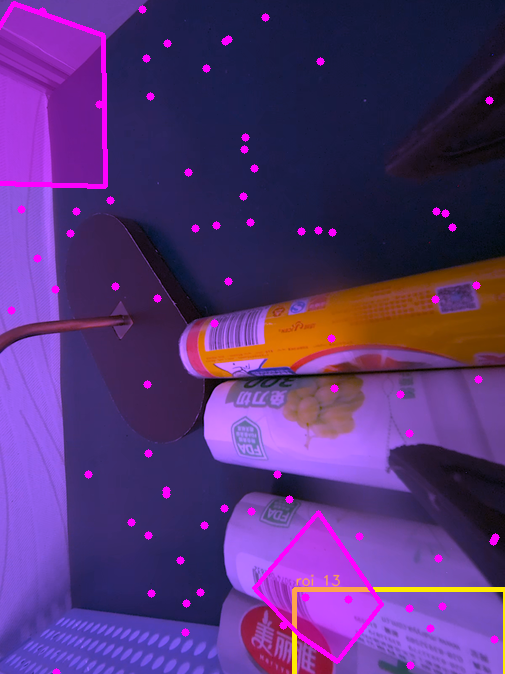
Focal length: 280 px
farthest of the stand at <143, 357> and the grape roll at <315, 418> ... The stand
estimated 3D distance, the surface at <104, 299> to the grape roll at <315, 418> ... 230 mm
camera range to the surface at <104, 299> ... 279 mm
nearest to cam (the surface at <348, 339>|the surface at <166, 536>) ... The surface at <348, 339>
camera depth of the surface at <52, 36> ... 290 mm
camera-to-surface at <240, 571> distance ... 166 mm
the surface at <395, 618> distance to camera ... 123 mm
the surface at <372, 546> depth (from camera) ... 139 mm
